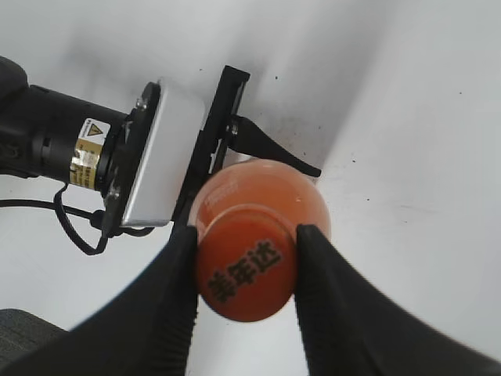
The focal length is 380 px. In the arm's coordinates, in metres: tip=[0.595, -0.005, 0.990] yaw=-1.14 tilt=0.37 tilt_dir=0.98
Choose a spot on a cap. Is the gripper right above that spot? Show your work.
Cap: at (244, 272)
Spot straight below the gripper: (248, 254)
Gap right in the image ≈ 0.002 m
Gap up in the image ≈ 0.000 m
Image right, in the arm's axes = (cos(yaw), sin(yaw)) = (cos(-1.14), sin(-1.14)) = (0.418, -0.909)
Image up, in the arm's axes = (-sin(yaw), cos(yaw)) = (0.909, 0.418)
Move = gap right × image right + gap up × image up = 0.002 × (0.418, -0.909) + 0.000 × (0.909, 0.418) = (0.001, -0.002) m
Target = tip + move = (0.595, -0.005) + (0.001, -0.002) = (0.596, -0.007) m
Length of the move = √(0.001² + (-0.002)²) = 0.002 m
Lined up (within 0.02 m)? 0.002 < 0.02, so yes
